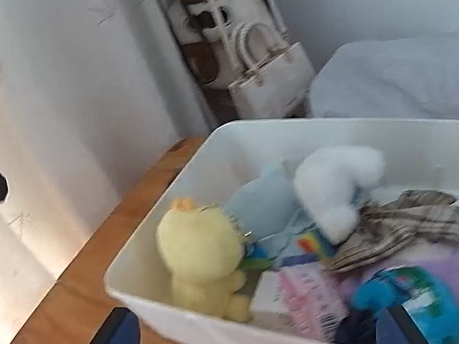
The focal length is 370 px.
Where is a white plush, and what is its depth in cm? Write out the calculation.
Position in the image: (335, 179)
Edge pixels: (313, 221), (353, 146)
Size in pixels = sqrt((353 - 313)**2 + (221 - 146)**2) = 85 px
Actual size ~ 6.7 cm
Distance = focal length * actual size / size in pixels = 370 * 6.7 / 85 = 29.2 cm
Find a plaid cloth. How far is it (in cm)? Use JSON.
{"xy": [405, 230], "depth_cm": 24.8}
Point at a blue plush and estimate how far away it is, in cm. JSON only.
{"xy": [263, 203], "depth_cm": 33.9}
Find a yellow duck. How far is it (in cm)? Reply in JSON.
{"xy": [203, 257], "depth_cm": 27.6}
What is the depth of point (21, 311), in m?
0.468
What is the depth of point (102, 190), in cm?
55.3
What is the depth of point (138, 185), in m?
0.555
